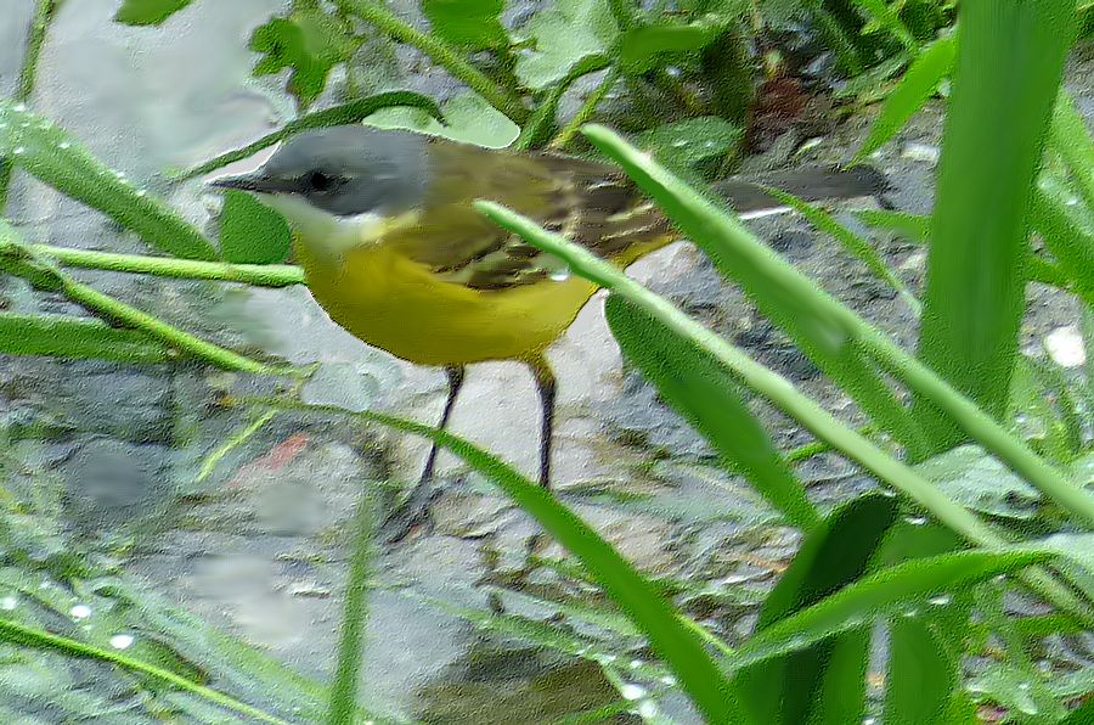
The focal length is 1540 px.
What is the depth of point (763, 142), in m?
0.428
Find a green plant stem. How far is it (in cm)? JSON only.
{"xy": [175, 267], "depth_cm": 38.9}
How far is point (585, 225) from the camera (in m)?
0.391
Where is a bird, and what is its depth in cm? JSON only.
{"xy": [463, 259], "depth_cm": 37.7}
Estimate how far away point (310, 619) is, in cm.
34.1
